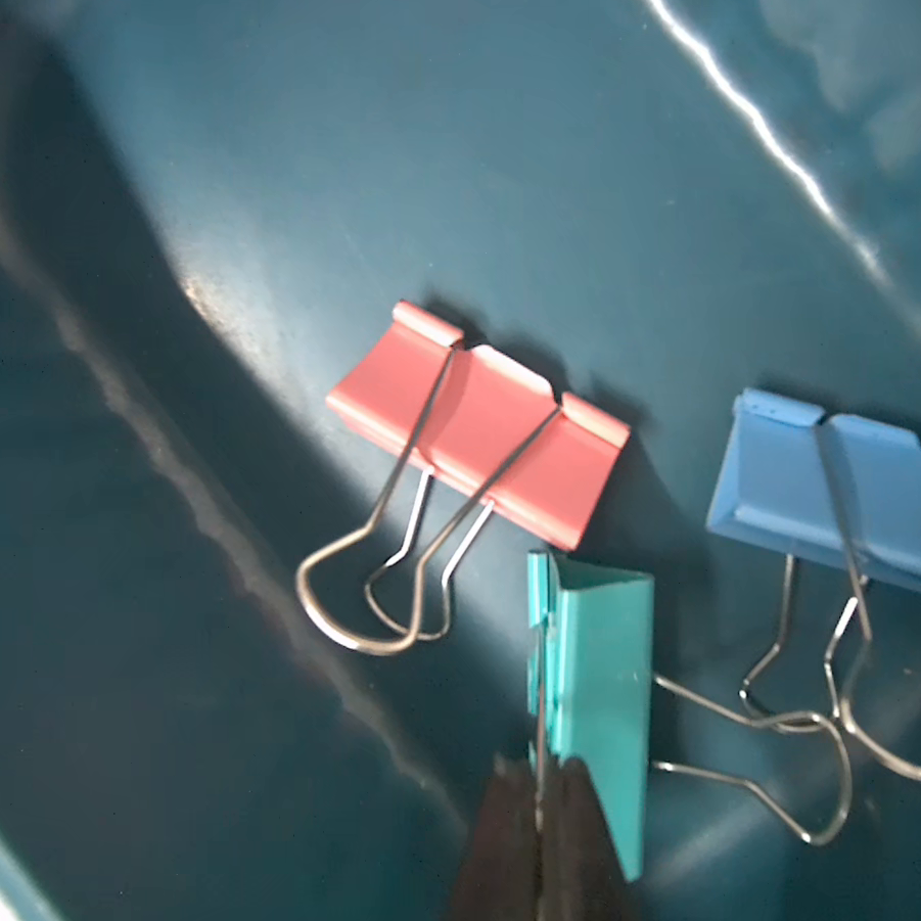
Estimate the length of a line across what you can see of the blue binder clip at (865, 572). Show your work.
Physical size ≈ 5.2 cm
Endpoints: (831, 703), (904, 429)
Apparent size = sqrt((904 - 831)^2 + (703 - 429)^2) = 284 px
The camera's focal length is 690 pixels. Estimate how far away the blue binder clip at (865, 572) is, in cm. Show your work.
Depth = focal length * physical size / apparent size = 690 * 5.2 / 284 = 12.6 cm
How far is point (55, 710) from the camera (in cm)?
10.2
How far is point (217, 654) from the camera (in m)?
0.13
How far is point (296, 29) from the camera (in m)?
0.14
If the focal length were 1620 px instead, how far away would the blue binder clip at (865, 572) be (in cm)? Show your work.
Depth = focal length * physical size / apparent size = 1620 * 5.2 / 284 = 29.7 cm
